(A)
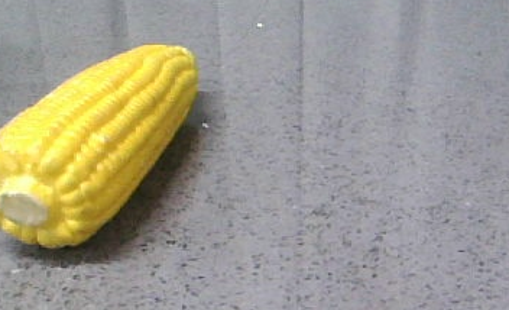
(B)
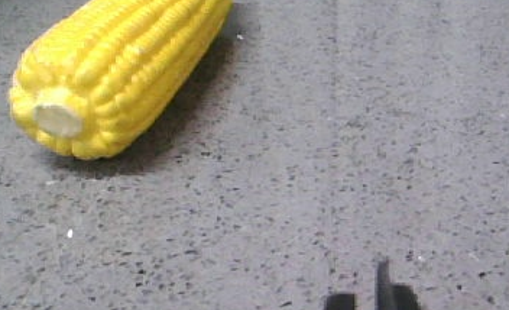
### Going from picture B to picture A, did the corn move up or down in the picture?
down

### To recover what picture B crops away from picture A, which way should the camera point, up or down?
up

